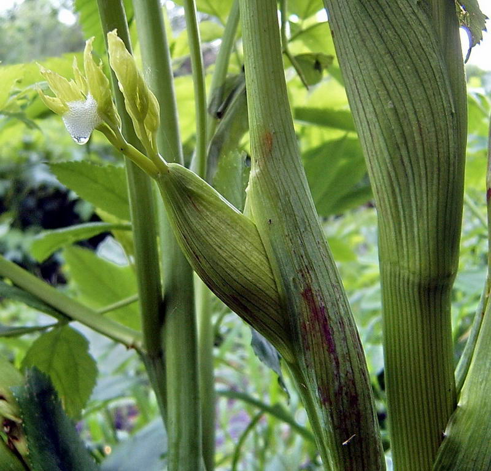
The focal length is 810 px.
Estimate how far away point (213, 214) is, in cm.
22.7
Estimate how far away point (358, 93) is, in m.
0.23
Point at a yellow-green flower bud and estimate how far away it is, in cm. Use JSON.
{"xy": [134, 92], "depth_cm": 21.6}
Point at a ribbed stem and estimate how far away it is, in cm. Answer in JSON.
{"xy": [417, 365], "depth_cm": 23.7}
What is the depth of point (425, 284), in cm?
23.2
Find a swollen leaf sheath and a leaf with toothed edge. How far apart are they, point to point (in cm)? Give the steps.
Swollen leaf sheath: at (224, 252), depth ≈ 22.6 cm
Leaf with toothed edge: at (65, 365), depth ≈ 35.0 cm
Offset in the image plane ≈ 8.8 cm
Depth offset = 35.0 − 22.6 = 12.4 cm
Distance = √(offset in the image plane² + depth offset²) = √(8.8² + 12.4²) = 15.2 cm
